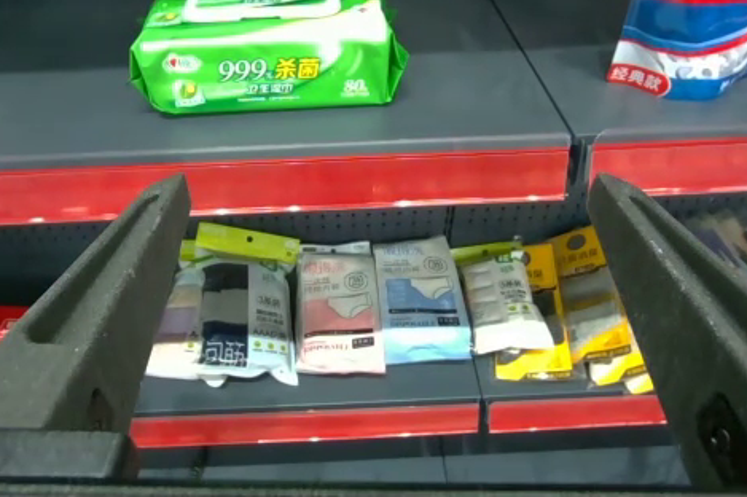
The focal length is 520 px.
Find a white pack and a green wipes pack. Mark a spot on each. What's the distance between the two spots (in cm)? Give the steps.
White pack: at (338, 297), depth: about 74.5 cm
Green wipes pack: at (254, 43), depth: about 37.5 cm
Difference in the image plane: about 25.0 cm
Depth difference = 74.5 - 37.5 = 37.0 cm
Straight-line distance = sqrt(difference in the image plane^2 + depth difference^2) = sqrt(25.0^2 + 37.0^2) = 44.7 cm
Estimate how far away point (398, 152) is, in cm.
36.9
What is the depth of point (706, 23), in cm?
37.0
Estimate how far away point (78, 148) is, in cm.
38.1
